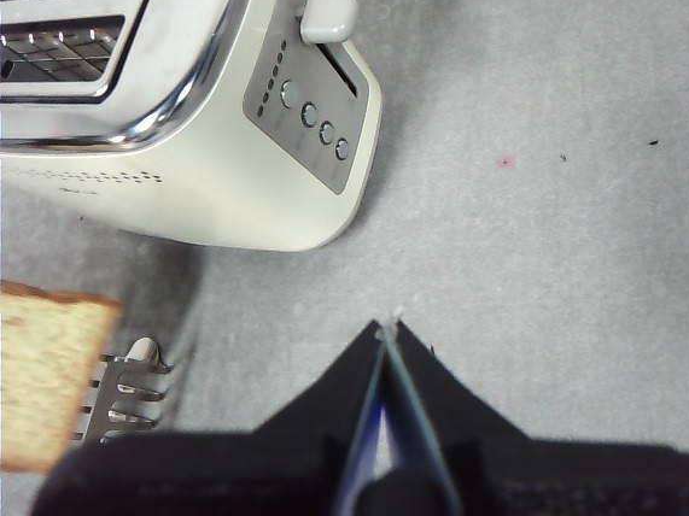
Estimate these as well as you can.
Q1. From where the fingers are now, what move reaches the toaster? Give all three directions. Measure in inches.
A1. Left by 3.4 inches, then up by 1.6 inches, then forward by 4.6 inches.

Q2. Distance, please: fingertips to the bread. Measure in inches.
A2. 8.6 inches.

